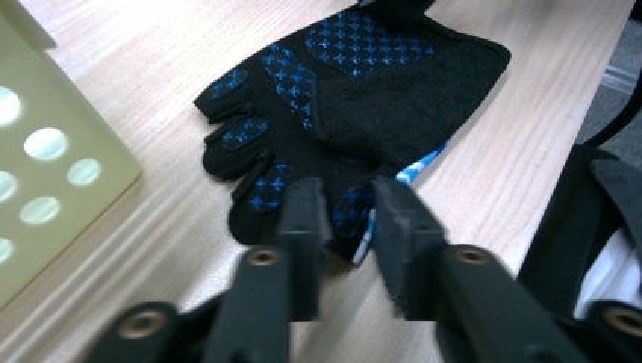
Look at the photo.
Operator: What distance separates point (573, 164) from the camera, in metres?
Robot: 0.213 metres
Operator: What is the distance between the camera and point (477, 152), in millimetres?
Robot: 126 millimetres
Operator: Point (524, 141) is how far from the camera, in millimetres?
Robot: 129 millimetres
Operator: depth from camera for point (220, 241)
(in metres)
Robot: 0.110 metres
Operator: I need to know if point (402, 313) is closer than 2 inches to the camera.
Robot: no
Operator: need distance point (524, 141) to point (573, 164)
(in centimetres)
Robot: 12.0 centimetres
